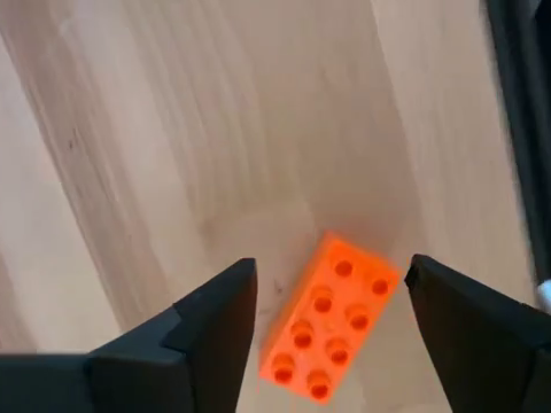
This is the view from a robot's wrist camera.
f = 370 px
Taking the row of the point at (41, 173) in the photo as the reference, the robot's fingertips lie below it.
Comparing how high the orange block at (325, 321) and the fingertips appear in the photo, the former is lower.
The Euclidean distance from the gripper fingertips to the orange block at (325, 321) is 0.04 metres.
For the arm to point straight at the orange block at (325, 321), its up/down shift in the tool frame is 0.03 metres down.
